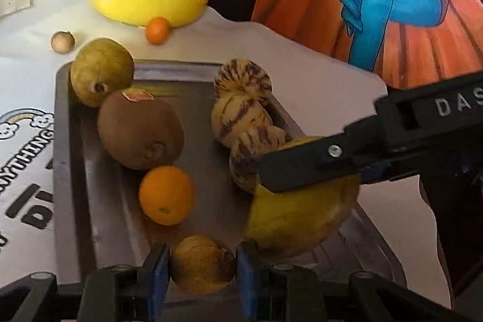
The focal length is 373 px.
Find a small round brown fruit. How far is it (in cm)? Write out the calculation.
Pixel: (202, 264)
Edges: (202, 234), (202, 294)
Apparent size = 294 - 234 = 60 px
Actual size ~ 2.4 cm
Depth = focal length * actual size / apparent size = 373 * 2.4 / 60 = 14.9 cm
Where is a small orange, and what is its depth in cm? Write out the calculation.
Pixel: (167, 193)
Edges: (166, 165), (166, 226)
Apparent size = 226 - 165 = 61 px
Actual size ~ 3.5 cm
Depth = focal length * actual size / apparent size = 373 * 3.5 / 61 = 21.4 cm
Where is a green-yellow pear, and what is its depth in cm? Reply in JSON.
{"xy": [101, 71], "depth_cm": 27.2}
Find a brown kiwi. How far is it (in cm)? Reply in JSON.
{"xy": [141, 136], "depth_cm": 22.6}
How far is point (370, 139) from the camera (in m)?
0.14
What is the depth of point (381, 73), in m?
0.78
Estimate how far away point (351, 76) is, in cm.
50.5
